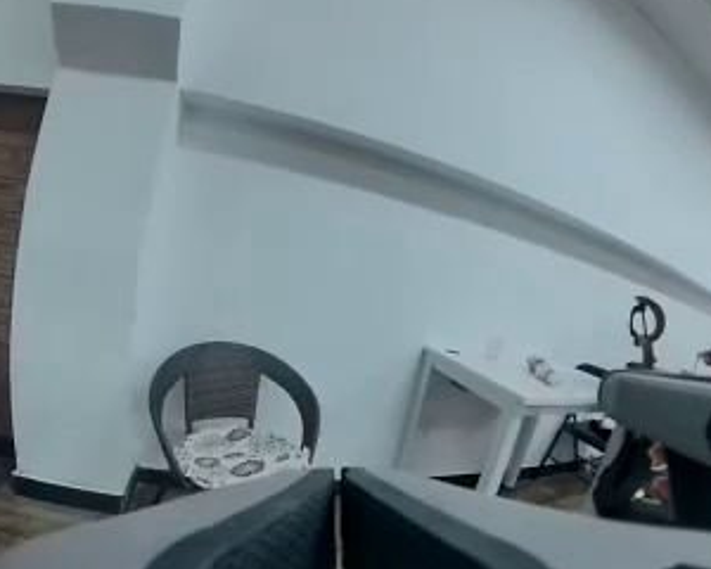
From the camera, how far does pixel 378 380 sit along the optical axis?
149.1cm

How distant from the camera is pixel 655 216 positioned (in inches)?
73.61

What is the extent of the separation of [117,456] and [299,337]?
2.583ft

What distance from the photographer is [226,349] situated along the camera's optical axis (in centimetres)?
119.8

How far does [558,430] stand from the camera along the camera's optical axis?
6.366 ft

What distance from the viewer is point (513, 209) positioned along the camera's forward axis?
5.388ft

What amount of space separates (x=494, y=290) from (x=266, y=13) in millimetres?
1485

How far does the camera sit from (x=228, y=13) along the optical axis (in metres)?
0.989

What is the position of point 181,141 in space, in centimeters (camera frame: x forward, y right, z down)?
(112.9, -60.9, -51.1)

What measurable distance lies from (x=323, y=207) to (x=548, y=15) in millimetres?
1537

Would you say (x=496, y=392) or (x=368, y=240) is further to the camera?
(x=368, y=240)

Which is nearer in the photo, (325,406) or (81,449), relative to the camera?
(81,449)

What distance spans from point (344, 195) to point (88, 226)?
89.7 cm

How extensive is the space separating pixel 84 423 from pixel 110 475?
215mm

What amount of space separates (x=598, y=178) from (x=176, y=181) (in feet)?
6.414

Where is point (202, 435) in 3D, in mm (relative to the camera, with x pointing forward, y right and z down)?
(1069, -502, 502)

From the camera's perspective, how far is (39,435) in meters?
0.897

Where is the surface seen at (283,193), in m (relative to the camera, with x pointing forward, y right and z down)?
(1.273, -0.263, -0.337)

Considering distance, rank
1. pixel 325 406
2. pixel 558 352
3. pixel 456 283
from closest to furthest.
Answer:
pixel 325 406 → pixel 456 283 → pixel 558 352

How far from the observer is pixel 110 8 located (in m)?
0.718

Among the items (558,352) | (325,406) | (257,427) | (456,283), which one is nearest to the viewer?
(257,427)

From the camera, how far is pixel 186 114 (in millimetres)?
1121

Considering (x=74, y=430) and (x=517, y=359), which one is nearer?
(x=74, y=430)
